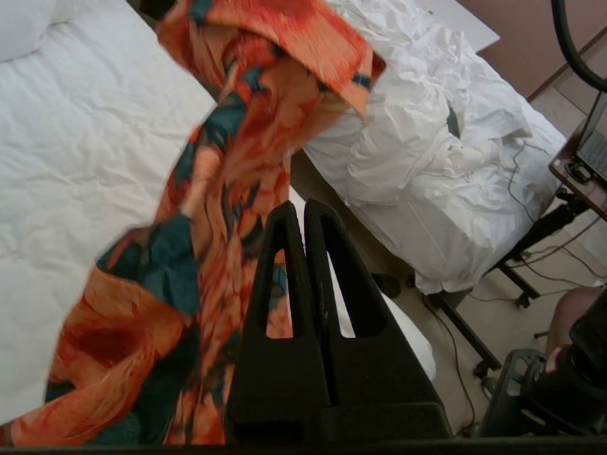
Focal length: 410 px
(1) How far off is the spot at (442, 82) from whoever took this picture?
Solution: 1587 mm
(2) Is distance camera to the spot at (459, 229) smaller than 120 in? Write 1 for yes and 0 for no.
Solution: 1
